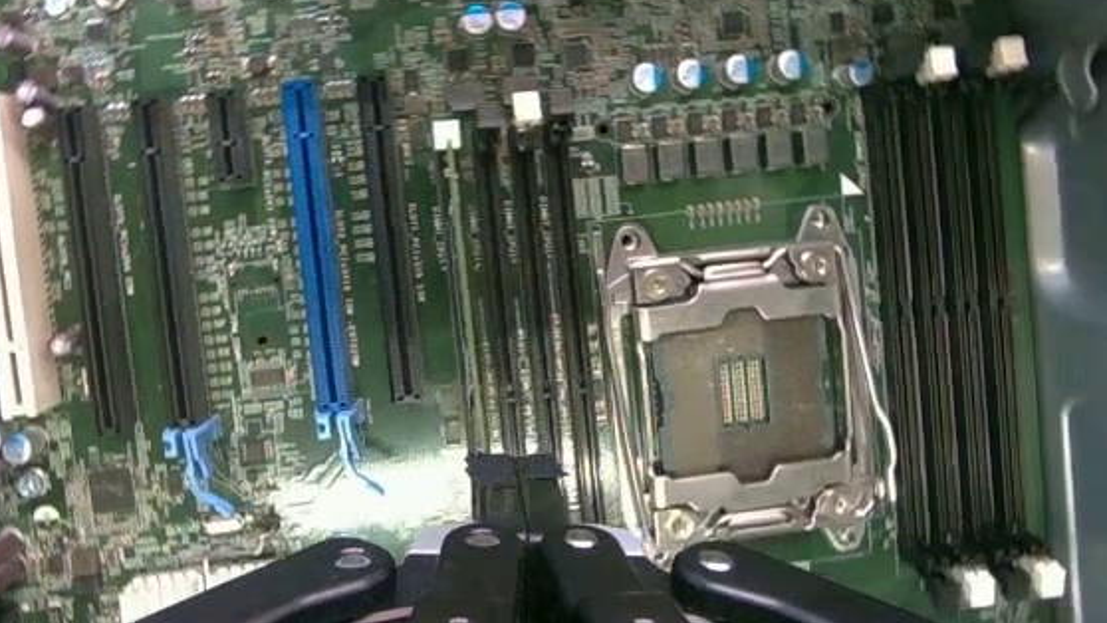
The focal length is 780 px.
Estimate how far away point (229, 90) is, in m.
0.213
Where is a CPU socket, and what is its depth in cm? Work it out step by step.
Location: (742, 385)
Edges: (734, 249), (762, 533)
Apparent size = √((762 - 734)² + (533 - 249)²) = 285 px
Real size ≈ 8.3 cm
Distance = focal length · real size / apparent size = 780 · 8.3 / 285 = 22.7 cm
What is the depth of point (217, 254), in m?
0.219
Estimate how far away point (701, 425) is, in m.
0.225
